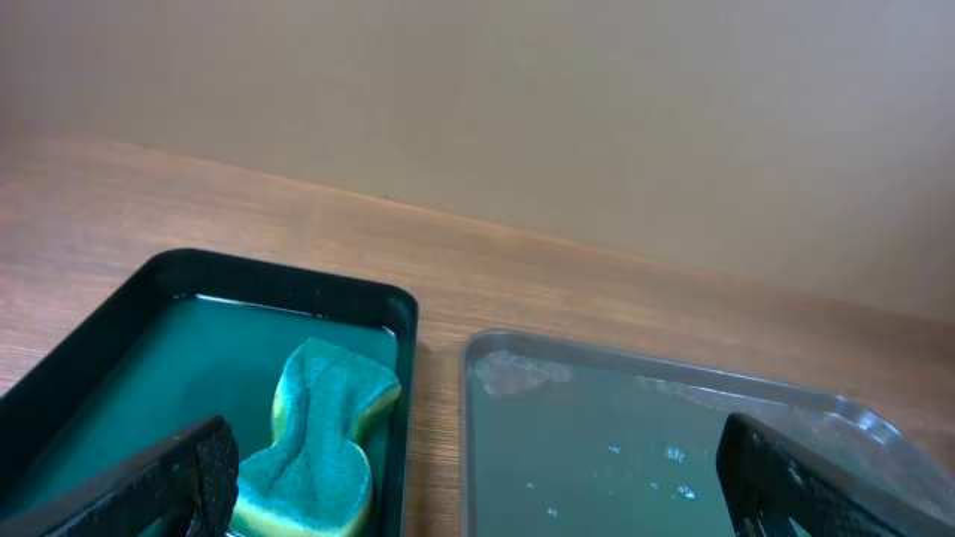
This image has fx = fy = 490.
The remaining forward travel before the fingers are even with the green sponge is 9.3 cm.
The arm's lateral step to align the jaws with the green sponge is 8.2 cm left.
